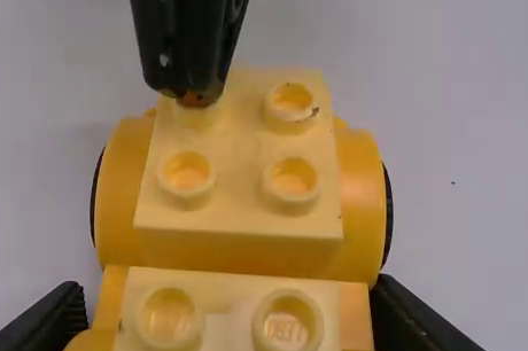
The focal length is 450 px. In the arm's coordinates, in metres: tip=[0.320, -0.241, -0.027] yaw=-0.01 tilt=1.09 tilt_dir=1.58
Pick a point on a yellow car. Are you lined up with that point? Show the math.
Yellow car: at (237, 234)
Where the gripper would land if lowered vertically: (224, 304)
Error right in the image ≈ 0.003 m
Error up in the image ≈ 0.001 m
Image right, in the arm's axes = (cos(yaw), sin(yaw)) = (cos(-0.01), sin(-0.01)) = (1.000, -0.010)
Image up, in the arm's axes = (-sin(yaw), cos(yaw)) = (0.010, 1.000)
Move = error right × image right + error up × image up = 0.003 × (1.000, -0.010) + 0.001 × (0.010, 1.000) = (0.003, 0.001) m
Goal = tip + move = (0.320, -0.241) + (0.003, 0.001) = (0.323, -0.240) m
Length of the move = √(0.003² + 0.001²) = 0.003 m
Lined up (within 0.02 m)? 0.003 < 0.02, so yes
